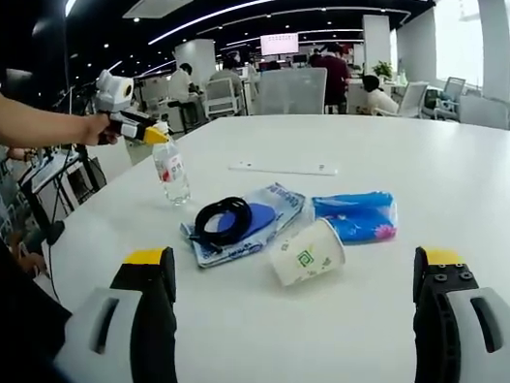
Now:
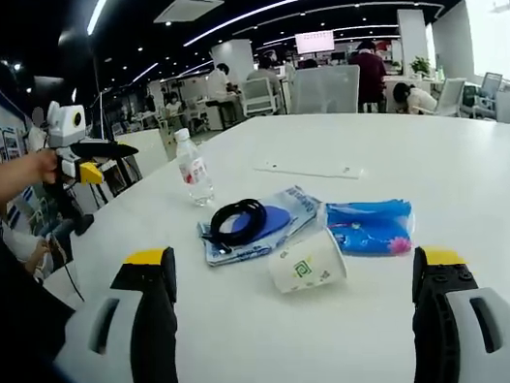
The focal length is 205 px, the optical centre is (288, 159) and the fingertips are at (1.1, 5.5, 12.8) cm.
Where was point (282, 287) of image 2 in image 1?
[284, 279]
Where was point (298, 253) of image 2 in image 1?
[300, 244]
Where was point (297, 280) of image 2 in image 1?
[300, 270]
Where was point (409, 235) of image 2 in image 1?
[393, 222]
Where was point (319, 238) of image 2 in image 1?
[317, 228]
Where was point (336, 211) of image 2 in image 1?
[322, 204]
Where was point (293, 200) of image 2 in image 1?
[276, 196]
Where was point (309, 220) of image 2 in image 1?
[295, 215]
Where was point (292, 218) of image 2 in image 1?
[278, 214]
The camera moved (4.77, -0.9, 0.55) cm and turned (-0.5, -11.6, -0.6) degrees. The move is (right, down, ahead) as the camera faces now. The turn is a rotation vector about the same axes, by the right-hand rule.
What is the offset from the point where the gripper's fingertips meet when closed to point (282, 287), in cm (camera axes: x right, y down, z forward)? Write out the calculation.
In image 1: (284, 279)
Lens distortion: large, but it mostly cancels out here
Corrected for the turn = (284, 279) rotated by (0.5, 11.6, 0.6) degrees = (325, 279)
Shift in x = 325 - 282 = 43 px
Pixels from centre = 325 - 288 = 37 px
Depth = (focal length * move right - pixels from centre * move ahead) / shift = (205 * 4.77 - 37 * 0.55) / 43 = (977.85 - 20.35) / 43 = 957.5 / 43 = 22.3 cm
Right of the camera: about -0.8 cm
Down from the camera: about 16.2 cm
Offset = (right, down, depth) - fingertips = (-0.8, 16.2, 22.3) - (1.1, 5.5, 12.8) = (-1.9, 10.7, 9.5) cm
Would closing now pinch that exact spot? no
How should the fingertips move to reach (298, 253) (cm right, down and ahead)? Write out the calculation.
In image 1: (300, 244)
Lens distortion: small
Corrected for the turn = (300, 244) rotated by (0.5, 11.6, 0.6) degrees = (342, 245)
Shift in x = 342 - 298 = 44 px
Pixels from centre = 342 - 288 = 54 px
Depth = (focal length * move right - pixels from centre * move ahead) / shift = (205 * 4.77 - 54 * 0.55) / 44 = (977.85 - 29.7) / 44 = 948.15 / 44 = 21.5 cm
Right of the camera: about 1.1 cm
Down from the camera: about 10.7 cm
Offset = (right, down, depth) - fingertips = (1.1, 10.7, 21.5) - (1.1, 5.5, 12.8) = (0.0, 5.2, 8.7) cm
Would closing now pinch that exact spot? no
